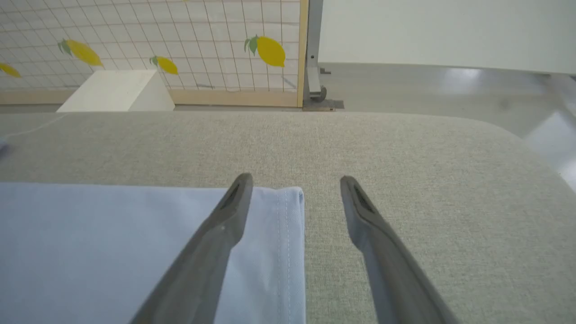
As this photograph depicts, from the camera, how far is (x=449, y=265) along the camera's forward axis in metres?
0.153

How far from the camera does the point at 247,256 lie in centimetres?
15.2

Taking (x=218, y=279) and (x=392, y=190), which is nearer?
(x=218, y=279)

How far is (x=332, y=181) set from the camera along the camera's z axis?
0.196m

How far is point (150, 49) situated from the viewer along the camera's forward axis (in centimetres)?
66.8

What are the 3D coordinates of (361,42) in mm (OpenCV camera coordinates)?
(266, -430, 802)

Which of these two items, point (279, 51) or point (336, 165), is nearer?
point (336, 165)

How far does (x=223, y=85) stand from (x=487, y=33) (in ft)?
3.084

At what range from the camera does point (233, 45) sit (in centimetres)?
65.3

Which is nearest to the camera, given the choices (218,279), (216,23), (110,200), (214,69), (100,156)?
(218,279)

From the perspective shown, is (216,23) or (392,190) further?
(216,23)

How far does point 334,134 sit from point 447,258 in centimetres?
14.4

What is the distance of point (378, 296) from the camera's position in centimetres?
6.6

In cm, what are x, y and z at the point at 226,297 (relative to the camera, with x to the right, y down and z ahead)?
(-3.8, 8.4, 13.6)

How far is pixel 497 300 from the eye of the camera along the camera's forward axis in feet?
0.459

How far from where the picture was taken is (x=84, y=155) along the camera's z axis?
21.2 cm

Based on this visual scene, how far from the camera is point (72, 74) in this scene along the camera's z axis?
0.743 m

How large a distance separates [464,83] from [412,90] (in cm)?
25.6

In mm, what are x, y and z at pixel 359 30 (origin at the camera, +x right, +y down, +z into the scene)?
(249, -454, 767)

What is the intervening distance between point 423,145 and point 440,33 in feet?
2.589

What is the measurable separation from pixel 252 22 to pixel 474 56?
83.6 cm

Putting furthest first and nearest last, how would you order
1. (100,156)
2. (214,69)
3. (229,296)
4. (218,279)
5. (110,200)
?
(214,69), (100,156), (110,200), (229,296), (218,279)

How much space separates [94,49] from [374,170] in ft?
2.969
